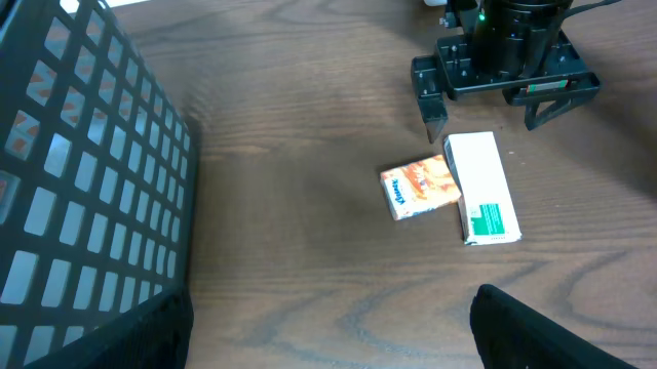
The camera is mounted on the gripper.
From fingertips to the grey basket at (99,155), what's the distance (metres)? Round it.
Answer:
0.23 m
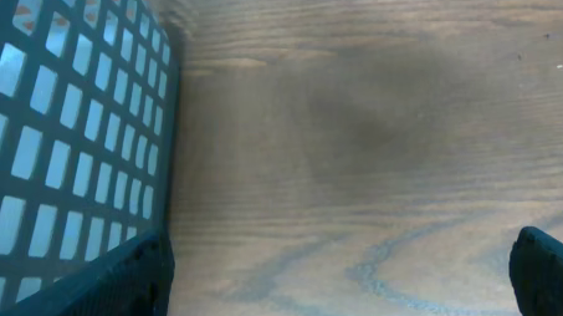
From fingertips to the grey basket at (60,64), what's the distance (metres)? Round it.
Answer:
0.23 m
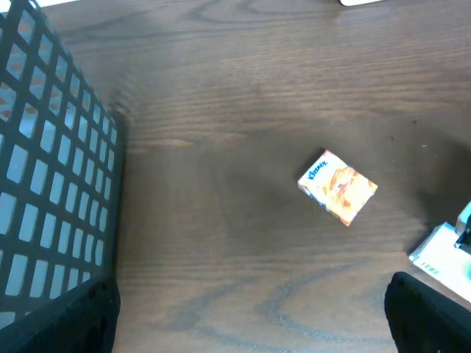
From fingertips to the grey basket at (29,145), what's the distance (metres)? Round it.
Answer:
0.23 m
